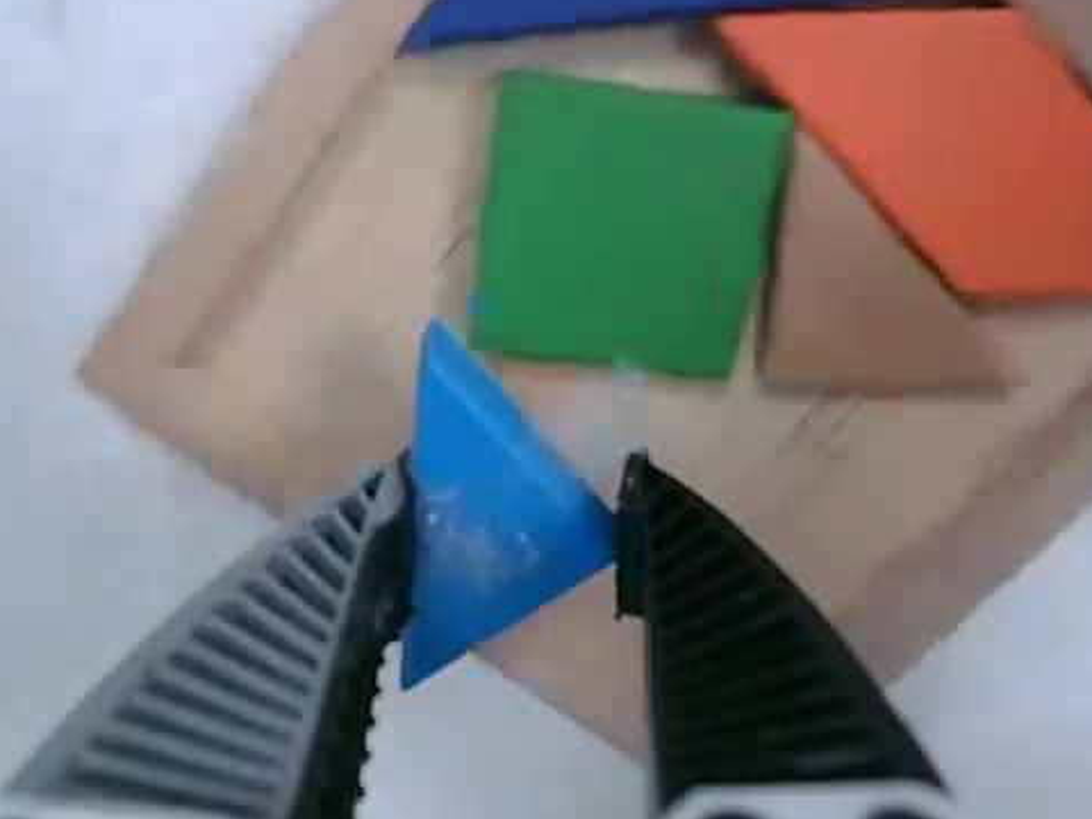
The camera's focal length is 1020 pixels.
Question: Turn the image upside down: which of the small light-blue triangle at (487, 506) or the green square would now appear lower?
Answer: the green square

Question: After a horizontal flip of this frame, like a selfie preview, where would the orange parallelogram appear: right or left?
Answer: left

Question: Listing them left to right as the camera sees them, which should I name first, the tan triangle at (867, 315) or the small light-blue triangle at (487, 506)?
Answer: the small light-blue triangle

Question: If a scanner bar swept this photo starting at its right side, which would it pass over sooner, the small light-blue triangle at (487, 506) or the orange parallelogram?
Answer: the orange parallelogram

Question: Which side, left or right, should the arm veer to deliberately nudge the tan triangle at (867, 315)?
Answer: right

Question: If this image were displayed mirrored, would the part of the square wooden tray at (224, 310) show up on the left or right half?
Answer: right

